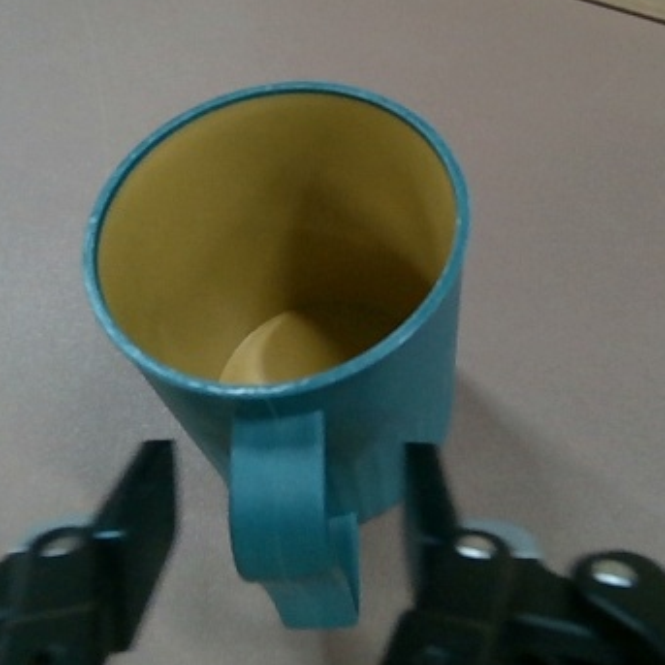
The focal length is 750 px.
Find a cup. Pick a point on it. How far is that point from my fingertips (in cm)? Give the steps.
Where the fingertips would meet: pixel (286, 509), depth ≈ 16.4 cm
Cup: pixel (278, 278), depth ≈ 24.1 cm
Forward = object depth − fingertip depth = 24.1 − 16.4 = 7.7 cm
Right of the fingertips ≈ -0.7 cm
Down from the fingertips ≈ -4.5 cm
Distance = √(forward² + right² + down²) = √(7.7² + (-0.7)² + (-4.5)²) = 8.9 cm
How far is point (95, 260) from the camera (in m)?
0.160
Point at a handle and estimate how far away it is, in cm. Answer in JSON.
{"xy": [295, 539], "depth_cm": 13.4}
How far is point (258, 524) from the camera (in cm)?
13.3
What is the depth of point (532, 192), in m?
0.280
